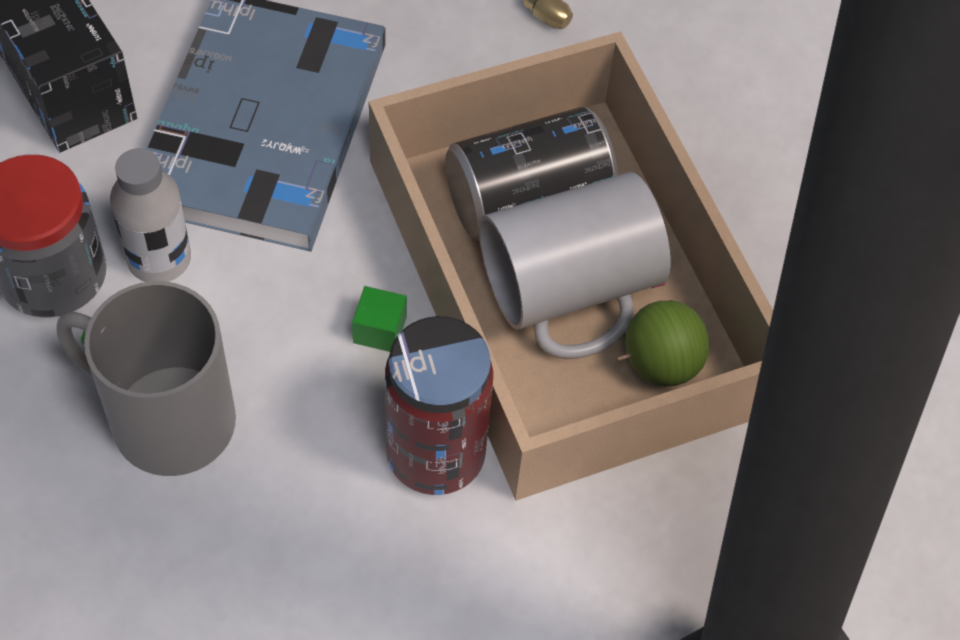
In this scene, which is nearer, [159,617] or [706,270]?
[159,617]

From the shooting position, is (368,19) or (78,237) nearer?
(78,237)

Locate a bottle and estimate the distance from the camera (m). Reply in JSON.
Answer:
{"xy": [149, 218], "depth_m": 1.129}

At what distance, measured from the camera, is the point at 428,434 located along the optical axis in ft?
3.405

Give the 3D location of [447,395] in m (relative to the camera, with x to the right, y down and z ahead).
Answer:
(-0.020, 0.046, 1.009)

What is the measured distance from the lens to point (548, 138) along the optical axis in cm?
118.3

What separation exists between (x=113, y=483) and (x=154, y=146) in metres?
0.266

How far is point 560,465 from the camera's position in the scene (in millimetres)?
1099

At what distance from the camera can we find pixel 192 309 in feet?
3.543

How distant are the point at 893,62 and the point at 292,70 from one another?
0.816 m

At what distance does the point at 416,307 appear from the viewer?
1196mm

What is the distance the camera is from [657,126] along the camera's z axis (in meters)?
1.201

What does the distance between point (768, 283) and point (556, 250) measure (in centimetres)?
19.6

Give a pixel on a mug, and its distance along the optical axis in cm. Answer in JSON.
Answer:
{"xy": [575, 257], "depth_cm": 111.3}

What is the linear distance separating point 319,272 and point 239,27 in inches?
8.79

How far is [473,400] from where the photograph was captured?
1021 millimetres

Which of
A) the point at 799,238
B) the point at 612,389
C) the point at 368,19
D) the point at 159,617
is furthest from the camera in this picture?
the point at 368,19

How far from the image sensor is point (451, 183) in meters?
1.219

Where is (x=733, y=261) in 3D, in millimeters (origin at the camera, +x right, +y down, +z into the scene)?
(175, -40, 1139)
